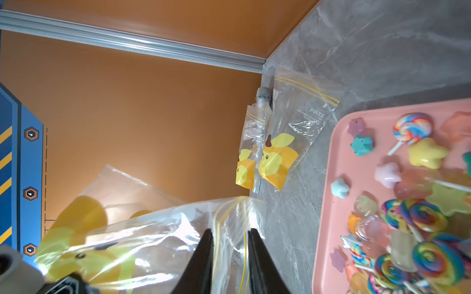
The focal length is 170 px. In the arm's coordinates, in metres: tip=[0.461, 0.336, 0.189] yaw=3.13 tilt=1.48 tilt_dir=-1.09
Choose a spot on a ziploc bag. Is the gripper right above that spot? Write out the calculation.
Ziploc bag: pixel (305, 102)
Spot straight below the gripper: (434, 245)
Gap right in the picture ≈ -0.063 m
Gap up in the picture ≈ 0.205 m
Picture right, in the arm's axes = (cos(yaw), sin(yaw)) = (cos(3.13), sin(3.13)) = (-1.000, 0.012)
Picture up, in the arm's axes = (-sin(yaw), cos(yaw)) = (-0.012, -1.000)
Move = gap right * picture right + gap up * picture up = -0.063 * (-1.000, 0.012) + 0.205 * (-0.012, -1.000) = (0.061, -0.206) m
Target = tip + move = (0.461, 0.336) + (0.061, -0.206) = (0.522, 0.130) m
Length of the move = sqrt(0.061^2 + (-0.206)^2) = 0.215 m
Lined up (within 0.02 m)? 0.215 >= 0.02, so no
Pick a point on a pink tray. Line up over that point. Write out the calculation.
Pink tray: pixel (354, 167)
Spot straight below the gripper: (434, 245)
Gap right in the picture ≈ -0.050 m
Gap up in the picture ≈ 0.084 m
Picture right, in the arm's axes = (cos(yaw), sin(yaw)) = (cos(3.13), sin(3.13)) = (-1.000, 0.012)
Picture up, in the arm's axes = (-sin(yaw), cos(yaw)) = (-0.012, -1.000)
Move = gap right * picture right + gap up * picture up = -0.050 * (-1.000, 0.012) + 0.084 * (-0.012, -1.000) = (0.049, -0.085) m
Target = tip + move = (0.461, 0.336) + (0.049, -0.085) = (0.510, 0.251) m
Length of the move = sqrt(0.049^2 + (-0.085)^2) = 0.098 m
Lined up already (within 0.02 m)? 0.098 >= 0.02, so no
